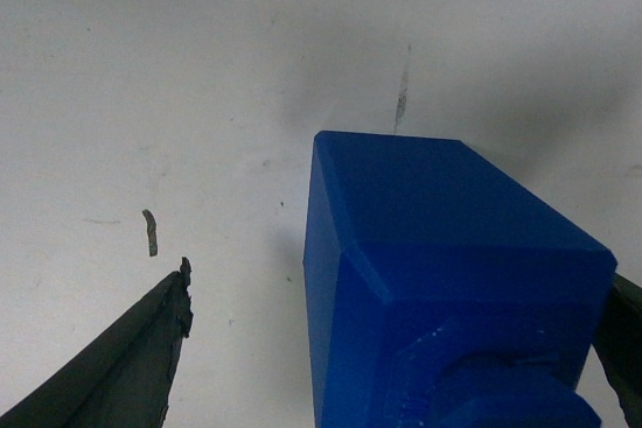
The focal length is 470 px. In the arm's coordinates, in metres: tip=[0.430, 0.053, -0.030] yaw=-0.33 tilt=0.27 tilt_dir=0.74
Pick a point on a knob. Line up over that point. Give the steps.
Knob: at (510, 411)
Spot straight below the gripper: (359, 274)
Offset right in the image ~ 0.012 m
Offset up in the image ~ 0.001 m
Image right, in the arm's axes = (cos(yaw), sin(yaw)) = (cos(-0.33), sin(-0.33)) = (0.946, -0.324)
Image up, in the arm's axes = (-sin(yaw), cos(yaw)) = (0.324, 0.946)
Move = offset right * image right + offset up * image up = 0.012 * (0.946, -0.324) + 0.001 * (0.324, 0.946) = (0.012, -0.003) m
Goal = tip + move = (0.430, 0.053) + (0.012, -0.003) = (0.442, 0.050) m
Distance to move = sqrt(0.012**2 + (-0.003)**2) = 0.012 m
Already lined up (within 0.02 m)? 0.012 < 0.02, so yes
